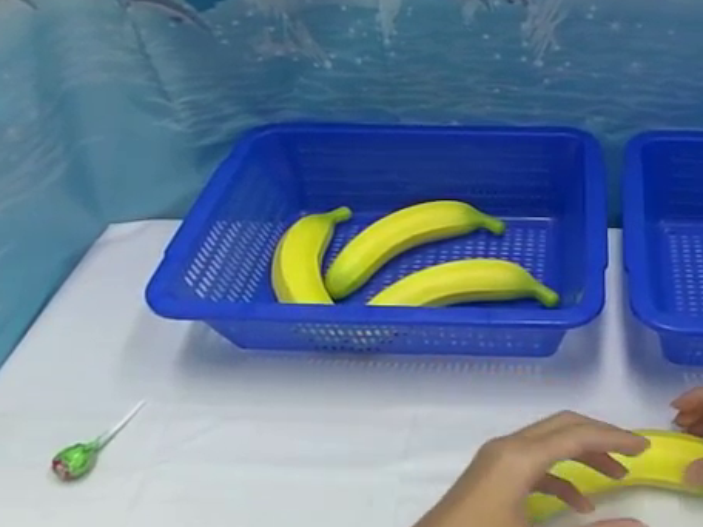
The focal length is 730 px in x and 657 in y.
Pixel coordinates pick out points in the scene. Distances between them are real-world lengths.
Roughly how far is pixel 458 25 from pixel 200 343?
380 millimetres

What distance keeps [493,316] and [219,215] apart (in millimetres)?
261

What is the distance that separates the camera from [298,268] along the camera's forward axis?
2.266ft

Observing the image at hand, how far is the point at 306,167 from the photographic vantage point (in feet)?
2.524

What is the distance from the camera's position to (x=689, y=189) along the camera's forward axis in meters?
0.666

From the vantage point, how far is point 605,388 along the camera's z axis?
1.904 feet

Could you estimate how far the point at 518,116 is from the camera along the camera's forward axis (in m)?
0.690

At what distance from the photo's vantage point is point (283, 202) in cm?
76.8

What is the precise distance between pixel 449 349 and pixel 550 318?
0.106 metres

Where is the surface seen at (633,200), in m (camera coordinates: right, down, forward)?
(0.238, -0.060, 0.593)

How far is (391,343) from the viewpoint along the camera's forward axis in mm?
647

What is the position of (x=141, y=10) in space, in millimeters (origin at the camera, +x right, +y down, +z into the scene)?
(-164, -227, 640)

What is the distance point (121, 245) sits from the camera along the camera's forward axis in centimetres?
82.3

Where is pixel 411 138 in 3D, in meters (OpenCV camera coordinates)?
(0.060, -0.142, 0.753)

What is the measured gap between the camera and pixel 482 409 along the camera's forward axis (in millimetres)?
601
